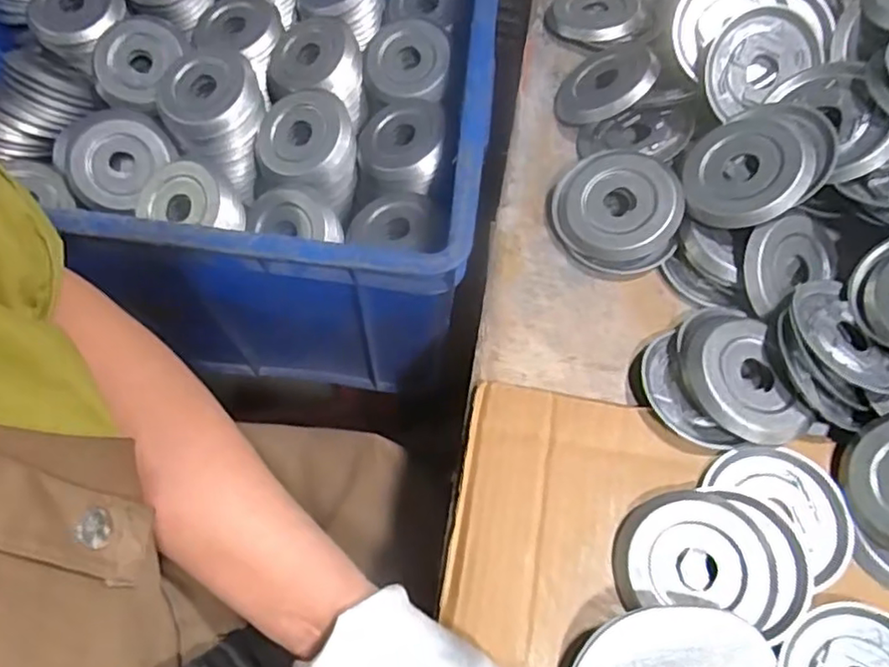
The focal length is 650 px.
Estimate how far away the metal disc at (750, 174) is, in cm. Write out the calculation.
Opposite edges: (686, 208), (834, 130)
True size ≈ 11.5 cm
Apparent size = √((834 - 686)² + (208 - 130)²) = 167 px
Distance = focal length × true size / apparent size = 650 × 11.5 / 167 = 44.8 cm
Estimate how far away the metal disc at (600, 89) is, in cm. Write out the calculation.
Opposite edges: (556, 117), (653, 52)
True size ≈ 9.5 cm
Apparent size = √((653 - 556)² + (117 - 52)²) = 117 px
Distance = focal length × true size / apparent size = 650 × 9.5 / 117 = 52.8 cm
